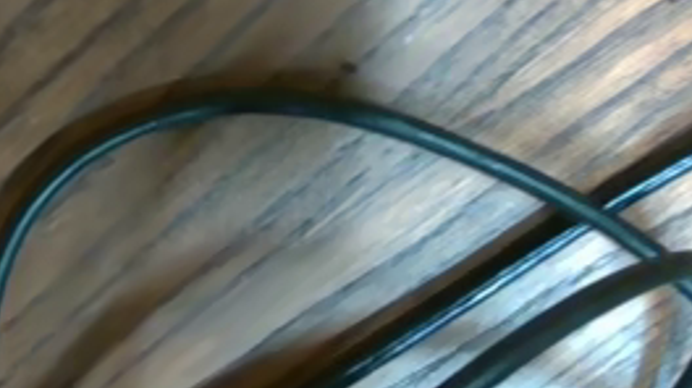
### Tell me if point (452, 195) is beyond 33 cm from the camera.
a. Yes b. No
b

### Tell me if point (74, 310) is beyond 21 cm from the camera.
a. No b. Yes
a

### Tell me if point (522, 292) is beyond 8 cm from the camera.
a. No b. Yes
b

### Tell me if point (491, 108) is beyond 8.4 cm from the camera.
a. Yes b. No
a

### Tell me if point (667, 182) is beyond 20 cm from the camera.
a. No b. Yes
a

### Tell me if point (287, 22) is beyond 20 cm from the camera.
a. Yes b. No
b

